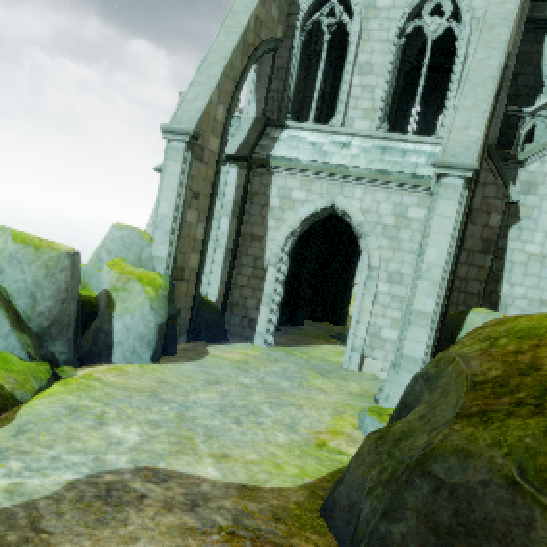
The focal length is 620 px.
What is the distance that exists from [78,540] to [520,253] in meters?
16.2

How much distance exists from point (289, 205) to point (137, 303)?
7195mm

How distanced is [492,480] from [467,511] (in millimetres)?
364

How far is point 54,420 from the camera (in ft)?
30.7

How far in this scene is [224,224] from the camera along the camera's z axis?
66.1 ft

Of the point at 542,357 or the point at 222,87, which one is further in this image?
the point at 222,87

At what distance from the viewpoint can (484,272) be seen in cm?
1853

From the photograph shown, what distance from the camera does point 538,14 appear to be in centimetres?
2105

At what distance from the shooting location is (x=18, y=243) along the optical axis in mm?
12370

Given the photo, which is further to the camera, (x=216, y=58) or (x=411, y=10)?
(x=411, y=10)

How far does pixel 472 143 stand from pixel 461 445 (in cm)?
985

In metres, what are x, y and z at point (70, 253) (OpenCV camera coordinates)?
(-4.32, -0.39, 12.92)

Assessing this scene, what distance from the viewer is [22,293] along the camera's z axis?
40.0ft

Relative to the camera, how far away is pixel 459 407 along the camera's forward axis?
6802mm

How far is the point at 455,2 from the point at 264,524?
666 inches

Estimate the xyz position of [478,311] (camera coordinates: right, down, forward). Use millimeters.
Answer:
(5153, 1017, 15849)

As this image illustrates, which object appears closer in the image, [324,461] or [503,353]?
[503,353]

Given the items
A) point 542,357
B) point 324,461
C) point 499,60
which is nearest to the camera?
point 542,357

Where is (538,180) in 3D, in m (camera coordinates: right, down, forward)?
(7.70, -2.63, 18.80)

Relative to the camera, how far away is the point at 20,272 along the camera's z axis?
12230 mm

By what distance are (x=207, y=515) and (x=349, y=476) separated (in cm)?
184

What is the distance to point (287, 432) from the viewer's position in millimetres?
11122

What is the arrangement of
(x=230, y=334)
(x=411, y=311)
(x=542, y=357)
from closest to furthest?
(x=542, y=357)
(x=411, y=311)
(x=230, y=334)
